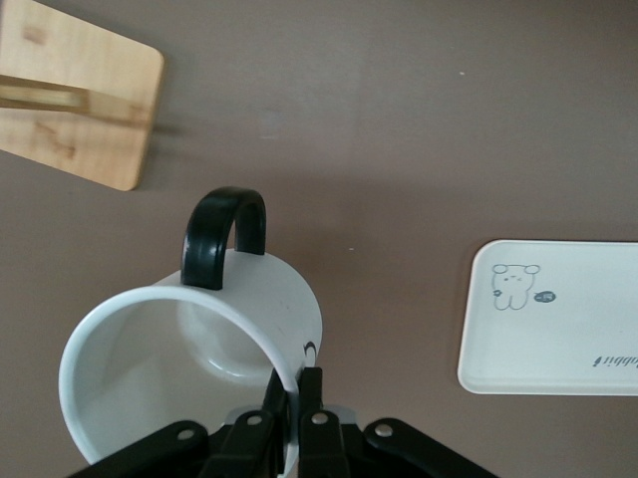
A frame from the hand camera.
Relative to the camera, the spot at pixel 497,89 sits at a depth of 0.42 m.
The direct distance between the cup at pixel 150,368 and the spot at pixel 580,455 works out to 0.65 m.
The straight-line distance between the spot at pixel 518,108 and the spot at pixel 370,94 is 0.17 m.
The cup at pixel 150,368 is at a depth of 0.20 m.
